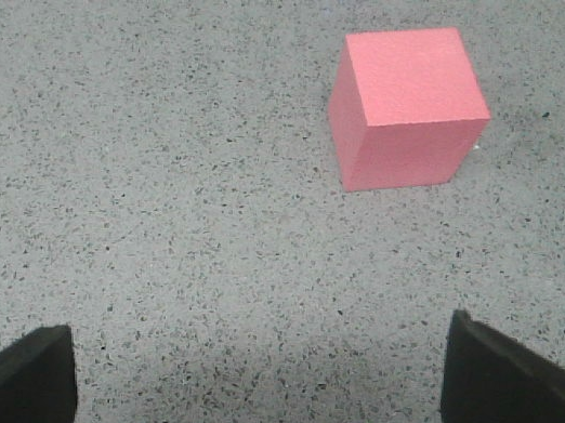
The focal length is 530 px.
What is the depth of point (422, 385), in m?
0.249
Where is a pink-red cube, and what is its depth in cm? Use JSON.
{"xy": [409, 113], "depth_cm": 25.0}
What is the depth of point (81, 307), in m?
0.260
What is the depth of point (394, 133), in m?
0.253
